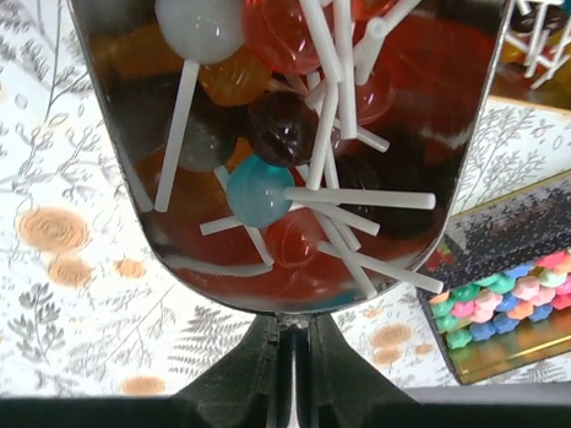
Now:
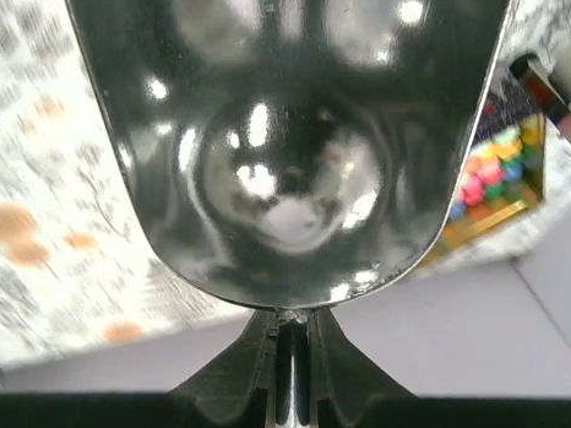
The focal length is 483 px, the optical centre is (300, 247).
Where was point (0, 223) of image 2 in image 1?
[52, 231]
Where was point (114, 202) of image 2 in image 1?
hidden
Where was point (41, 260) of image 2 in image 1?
[81, 282]
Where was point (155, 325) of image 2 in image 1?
[179, 383]
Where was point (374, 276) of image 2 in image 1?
moved
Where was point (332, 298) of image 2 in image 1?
moved
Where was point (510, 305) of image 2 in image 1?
out of view
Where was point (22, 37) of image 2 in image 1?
hidden
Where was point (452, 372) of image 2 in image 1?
out of view
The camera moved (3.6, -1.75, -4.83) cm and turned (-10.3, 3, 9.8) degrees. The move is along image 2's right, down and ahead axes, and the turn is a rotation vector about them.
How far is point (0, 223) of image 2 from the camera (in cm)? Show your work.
Match in image 1: (52, 231)
Lens distortion: small
Corrected for the turn = (52, 231) rotated by (10.3, -3, -9.8) degrees = (9, 188)
Parallax in y = 188 − 223 = -35 px
Pixels from centre = 188 − 247 = -59 px
Depth = (focal length × move down − pixels from centre × move ahead) / parallax = (483 × (-1.75) − (-59) × (-4.83)) / (-35) = (-845.25 − 284.97) / (-35) = -1130.22 / (-35) = 32.3 cm
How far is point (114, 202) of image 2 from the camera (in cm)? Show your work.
Match in image 1: hidden, so can't triangulate
Estimated depth ≈ 34.6 cm
